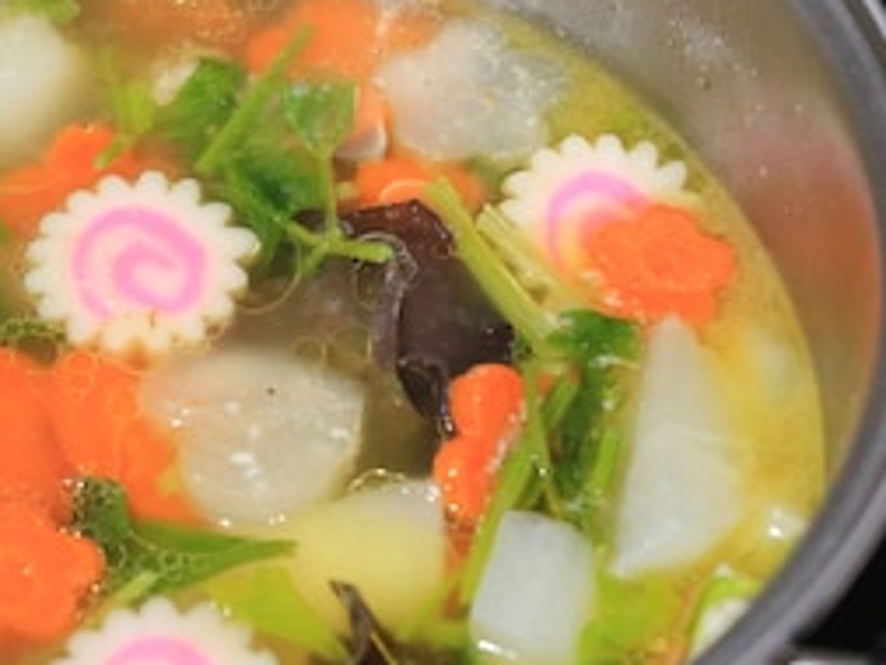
depth at the white radish chunk at 677,460 ... 57.0 centimetres
